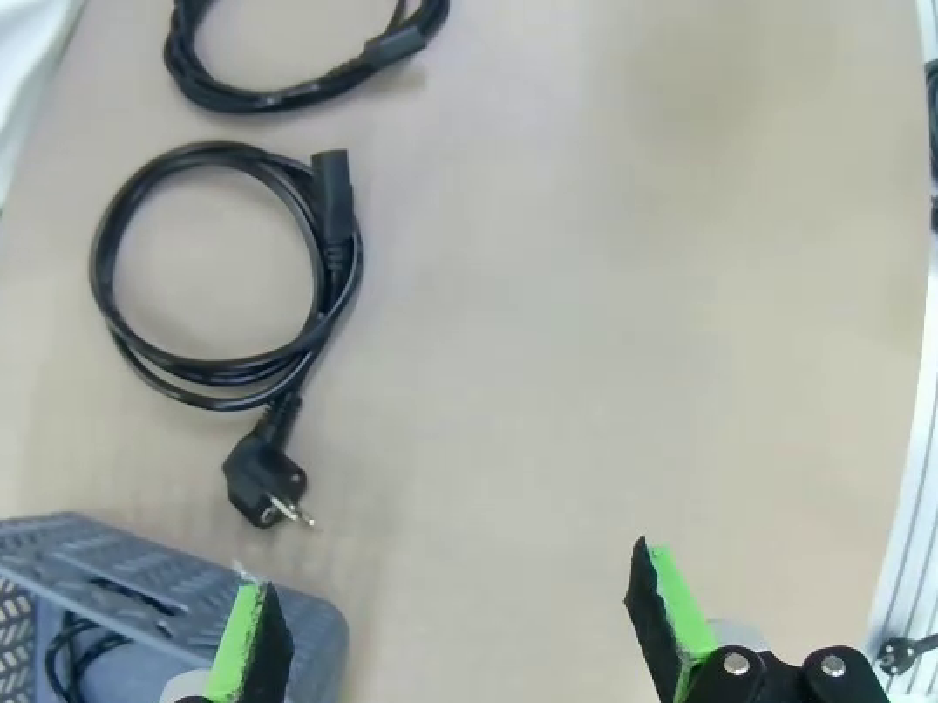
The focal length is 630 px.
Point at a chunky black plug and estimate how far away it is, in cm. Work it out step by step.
Location: (267, 484)
Edges: (260, 419), (272, 525)
Size in the image = sqrt((272 - 260)^2 + (525 - 419)^2) = 107 px
Physical size ≈ 5.4 cm
Depth = focal length * physical size / size in the image = 630 * 5.4 / 107 = 31.8 cm
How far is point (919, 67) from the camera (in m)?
0.314
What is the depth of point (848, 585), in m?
0.321
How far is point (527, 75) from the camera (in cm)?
31.8
